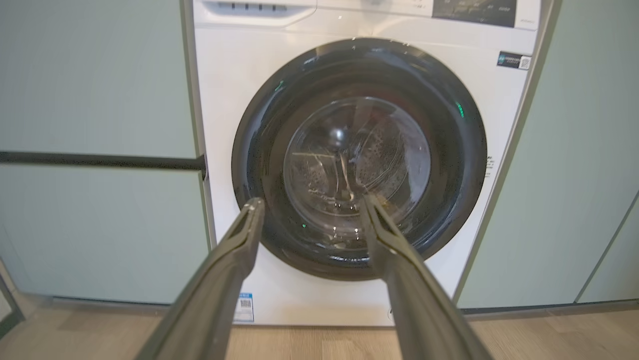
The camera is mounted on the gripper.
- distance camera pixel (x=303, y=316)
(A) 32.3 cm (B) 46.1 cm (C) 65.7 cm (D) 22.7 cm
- C
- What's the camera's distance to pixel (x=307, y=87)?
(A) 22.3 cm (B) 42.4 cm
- B
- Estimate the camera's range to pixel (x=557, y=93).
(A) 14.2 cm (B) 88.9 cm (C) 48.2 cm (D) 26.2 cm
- C
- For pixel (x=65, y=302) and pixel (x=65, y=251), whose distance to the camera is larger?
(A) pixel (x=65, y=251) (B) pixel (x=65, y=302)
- B
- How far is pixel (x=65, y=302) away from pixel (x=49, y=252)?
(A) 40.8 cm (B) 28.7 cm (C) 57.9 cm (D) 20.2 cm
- B
